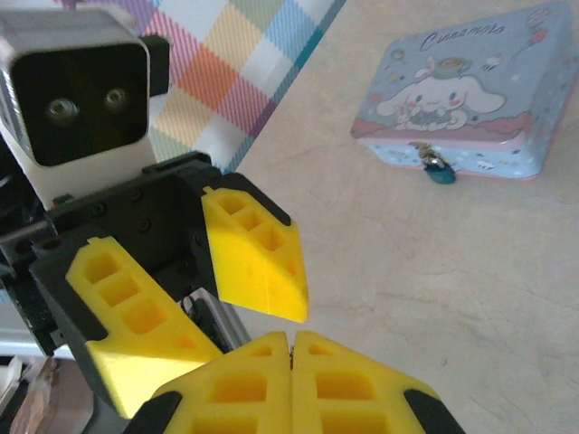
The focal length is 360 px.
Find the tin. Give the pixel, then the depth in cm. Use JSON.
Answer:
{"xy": [470, 100], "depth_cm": 30.6}

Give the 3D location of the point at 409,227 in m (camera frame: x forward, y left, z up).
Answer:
(0.387, -0.135, -0.010)

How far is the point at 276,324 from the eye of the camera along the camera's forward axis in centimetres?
47.2

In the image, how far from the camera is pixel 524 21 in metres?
0.297

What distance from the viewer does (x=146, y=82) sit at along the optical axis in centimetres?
13.1

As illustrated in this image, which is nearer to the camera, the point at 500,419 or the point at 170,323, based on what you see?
the point at 170,323

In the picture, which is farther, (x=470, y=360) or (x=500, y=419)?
(x=470, y=360)

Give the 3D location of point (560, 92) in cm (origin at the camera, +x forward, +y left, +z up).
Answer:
(30.1, -23.5, 10.7)

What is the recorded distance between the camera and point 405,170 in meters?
0.418

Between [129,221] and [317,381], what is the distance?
0.372 feet

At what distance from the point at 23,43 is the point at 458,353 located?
34.7 cm

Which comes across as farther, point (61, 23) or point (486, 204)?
point (486, 204)

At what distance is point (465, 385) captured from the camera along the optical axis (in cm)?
29.3

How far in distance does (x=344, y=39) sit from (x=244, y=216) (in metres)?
0.573

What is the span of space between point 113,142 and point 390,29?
52.5cm

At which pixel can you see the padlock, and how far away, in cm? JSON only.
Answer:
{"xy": [441, 173], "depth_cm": 35.9}

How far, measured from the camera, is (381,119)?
37.2cm

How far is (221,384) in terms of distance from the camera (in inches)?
2.74

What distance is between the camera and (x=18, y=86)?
100 mm
